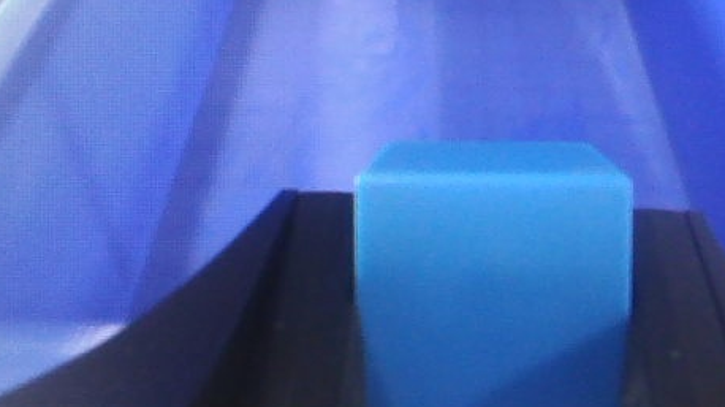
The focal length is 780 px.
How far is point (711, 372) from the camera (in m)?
0.080
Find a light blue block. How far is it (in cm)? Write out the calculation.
Location: (496, 243)
Endpoints: (358, 295), (629, 295)
Size in pixels = 629 − 358 = 271 px
Real size ≈ 3.3 cm
Distance = focal length × real size / size in pixels = 780 × 3.3 / 271 = 9.5 cm
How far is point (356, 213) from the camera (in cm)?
9.3
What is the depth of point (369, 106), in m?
0.529
